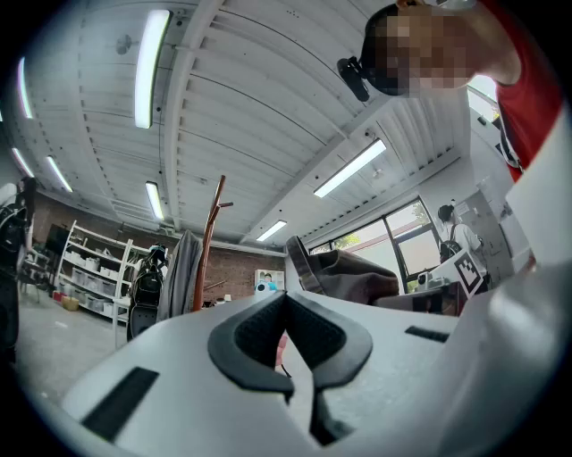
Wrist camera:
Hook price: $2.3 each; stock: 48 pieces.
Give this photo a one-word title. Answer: Workshop
Tell me how far into the scene the point at <209, 236> sits, measured from the camera. Give it in meters. Roughly is fine. Answer: 0.6 metres
the depth at the spot at pixel <218, 189>? Give it in meters. Roughly is fine. Answer: 0.7 metres
Let me know the depth of the spot at pixel <278, 214>. Give it in meters. Roughly is fine. Answer: 3.1 metres
In this image, which is closer: the spot at pixel <382, 190> or the spot at pixel <266, 270>? Answer: the spot at pixel <382, 190>
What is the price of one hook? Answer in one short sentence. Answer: One hook costs $2.3.
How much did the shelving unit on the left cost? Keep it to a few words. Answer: Can't tell from the photo.
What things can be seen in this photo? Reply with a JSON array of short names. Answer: ["black gripper fingers", "white table", "shelving unit", "ceiling lights", "window", "backpack", "wooden pole", "people"]
